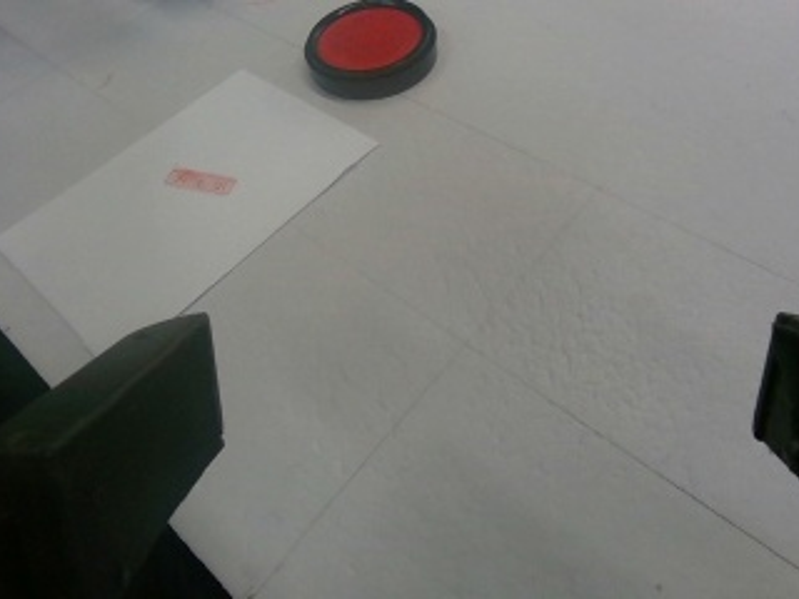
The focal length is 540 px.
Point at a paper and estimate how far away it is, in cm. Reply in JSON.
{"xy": [133, 243], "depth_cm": 23.7}
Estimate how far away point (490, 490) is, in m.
0.170
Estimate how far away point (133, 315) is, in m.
0.216
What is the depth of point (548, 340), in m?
0.195
